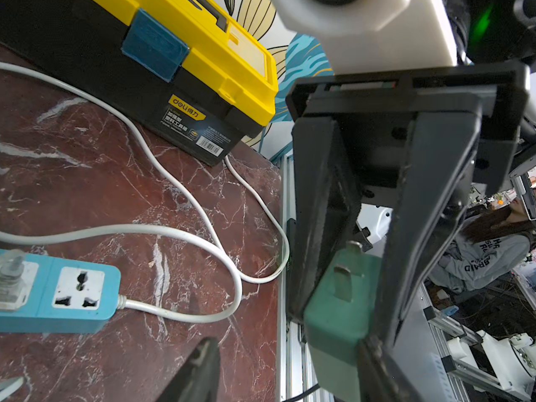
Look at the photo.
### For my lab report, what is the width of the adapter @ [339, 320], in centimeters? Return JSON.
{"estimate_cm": 2.3}

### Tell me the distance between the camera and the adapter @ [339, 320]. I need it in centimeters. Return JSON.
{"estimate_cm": 10.0}

